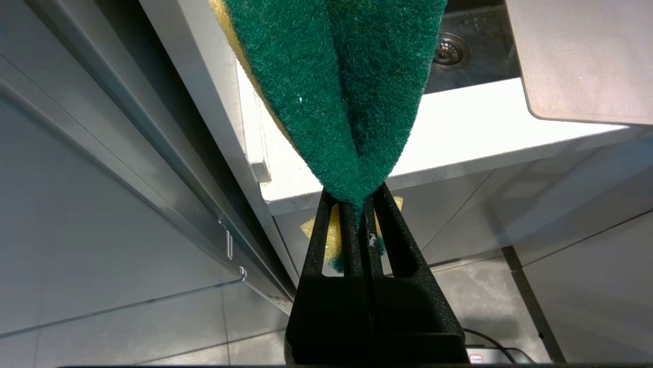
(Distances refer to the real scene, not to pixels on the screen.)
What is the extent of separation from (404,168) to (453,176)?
0.242ft

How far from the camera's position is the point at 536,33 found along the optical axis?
1.432ft

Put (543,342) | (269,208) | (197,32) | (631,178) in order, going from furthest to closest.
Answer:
(543,342) → (631,178) → (269,208) → (197,32)

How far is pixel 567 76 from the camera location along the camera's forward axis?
1.364 ft

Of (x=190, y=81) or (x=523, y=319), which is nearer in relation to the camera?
(x=190, y=81)

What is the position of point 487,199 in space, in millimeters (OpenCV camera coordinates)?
(274, 15, 569)

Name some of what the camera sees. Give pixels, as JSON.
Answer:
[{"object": "folded green-and-yellow sponge", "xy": [336, 91]}]

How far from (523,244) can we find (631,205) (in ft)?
1.301

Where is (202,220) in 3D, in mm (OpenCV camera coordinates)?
(-114, 27, 301)

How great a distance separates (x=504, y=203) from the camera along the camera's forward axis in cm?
60.8

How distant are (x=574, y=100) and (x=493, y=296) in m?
0.904

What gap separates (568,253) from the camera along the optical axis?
85.4 cm

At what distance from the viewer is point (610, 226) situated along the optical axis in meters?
0.716

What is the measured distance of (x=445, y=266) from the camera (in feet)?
3.830

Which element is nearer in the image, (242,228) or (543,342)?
(242,228)

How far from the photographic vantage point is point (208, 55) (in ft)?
0.686

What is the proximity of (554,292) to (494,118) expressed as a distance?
0.803 metres

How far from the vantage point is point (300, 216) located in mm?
418
